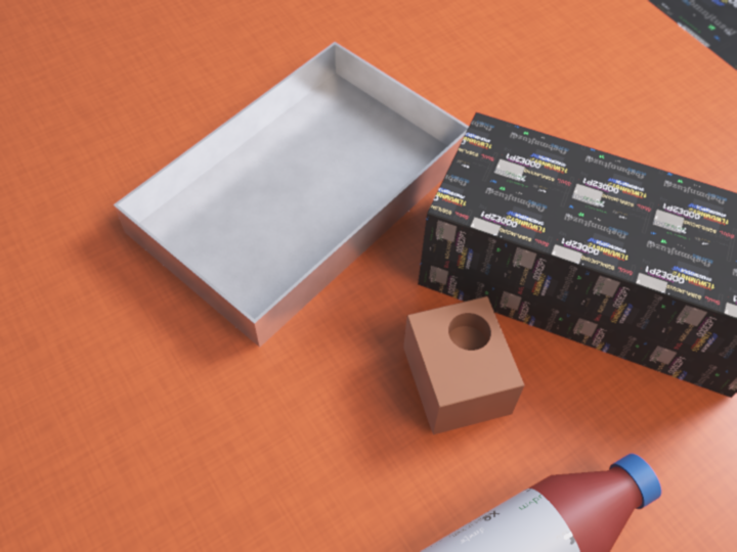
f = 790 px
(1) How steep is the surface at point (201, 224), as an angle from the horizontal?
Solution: ~0°.
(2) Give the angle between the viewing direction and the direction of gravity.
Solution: ~33°.
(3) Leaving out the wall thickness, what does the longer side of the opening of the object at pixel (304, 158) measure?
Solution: ~9.0 in.
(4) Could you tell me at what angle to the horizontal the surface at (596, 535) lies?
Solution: ~35°.
